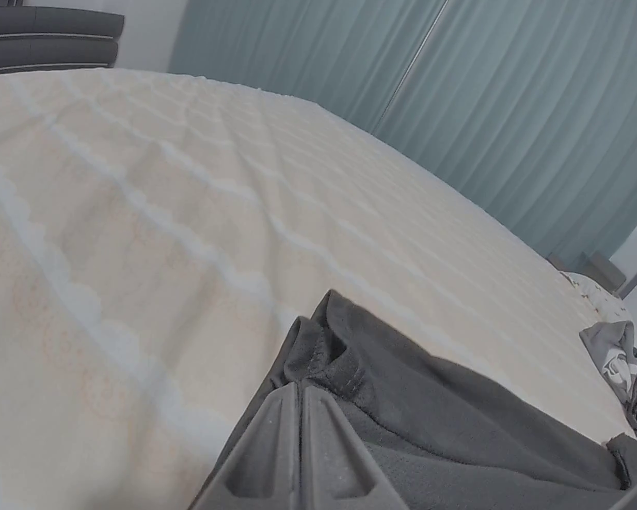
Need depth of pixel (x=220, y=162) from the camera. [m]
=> The camera is 0.257 m from pixel (x=220, y=162).
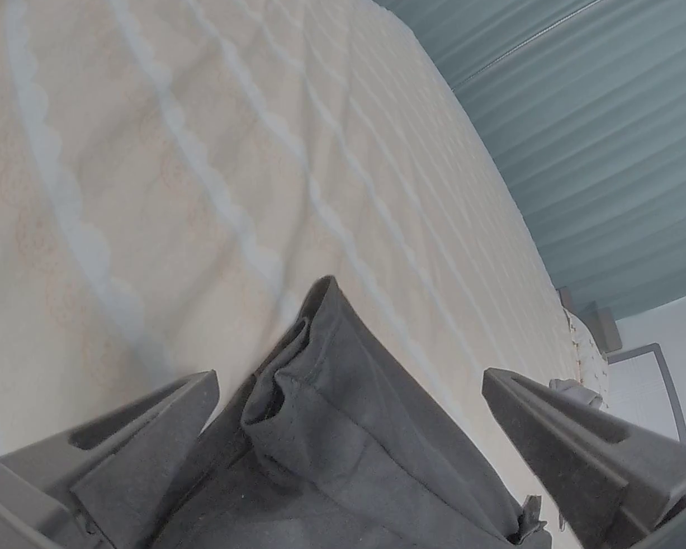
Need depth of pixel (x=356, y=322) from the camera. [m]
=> The camera is 0.201 m from pixel (x=356, y=322).
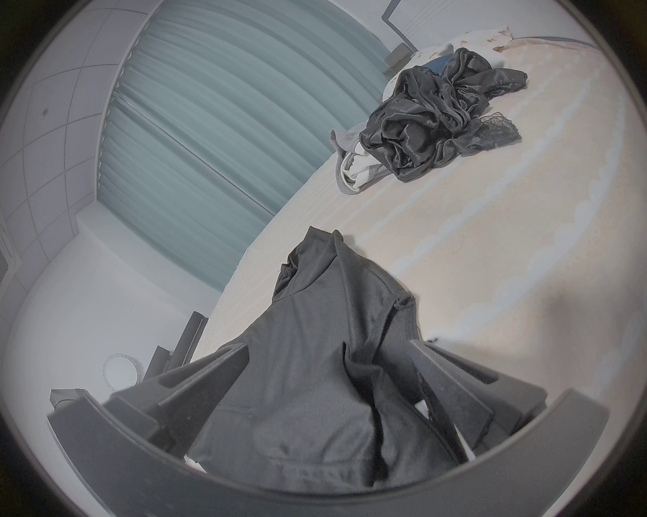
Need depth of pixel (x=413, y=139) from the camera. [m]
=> The camera is 0.174 m from pixel (x=413, y=139).
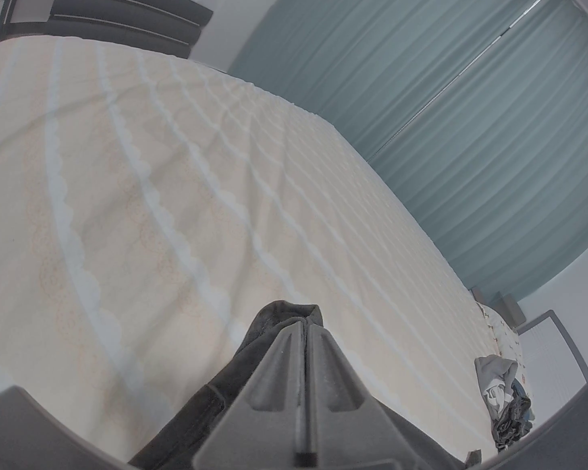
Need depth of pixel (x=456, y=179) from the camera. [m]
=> The camera is 1.149 m from pixel (x=456, y=179).
